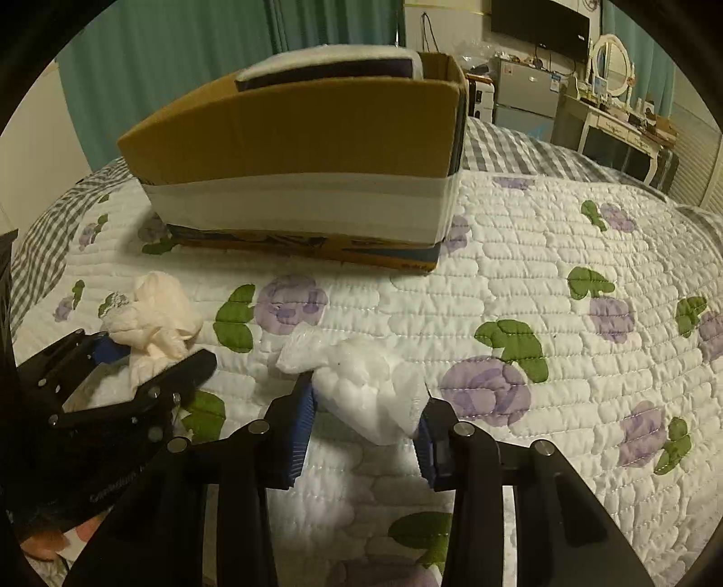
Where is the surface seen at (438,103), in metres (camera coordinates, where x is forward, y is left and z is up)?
(0.078, -0.028, 0.072)

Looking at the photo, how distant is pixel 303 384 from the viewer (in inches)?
4.24

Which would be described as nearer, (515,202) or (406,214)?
(406,214)

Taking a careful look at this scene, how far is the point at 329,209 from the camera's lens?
0.438 feet

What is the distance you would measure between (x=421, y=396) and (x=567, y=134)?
2051 millimetres

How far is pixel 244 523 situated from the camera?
0.04m

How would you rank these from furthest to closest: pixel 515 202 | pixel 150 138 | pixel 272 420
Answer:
pixel 515 202 > pixel 150 138 > pixel 272 420

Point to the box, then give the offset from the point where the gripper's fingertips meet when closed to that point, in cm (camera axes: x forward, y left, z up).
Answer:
(298, 172), offset (-1.2, 3.0, 9.8)

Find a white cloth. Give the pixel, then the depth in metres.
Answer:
(366, 379), 0.106 metres

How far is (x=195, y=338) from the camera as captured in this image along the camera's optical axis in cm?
14.9

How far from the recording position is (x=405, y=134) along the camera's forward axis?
9.2 cm

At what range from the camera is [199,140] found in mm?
105

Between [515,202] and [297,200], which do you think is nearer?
[297,200]

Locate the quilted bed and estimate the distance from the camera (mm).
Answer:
(520, 253), 168 mm

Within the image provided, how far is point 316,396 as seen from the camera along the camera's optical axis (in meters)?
0.11

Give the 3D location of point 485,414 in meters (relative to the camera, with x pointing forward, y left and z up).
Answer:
(0.116, -0.059, -0.053)

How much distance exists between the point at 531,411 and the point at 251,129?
18.8cm

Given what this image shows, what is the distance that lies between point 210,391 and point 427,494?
12.2cm

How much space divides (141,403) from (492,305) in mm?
189

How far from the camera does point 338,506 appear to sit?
97mm
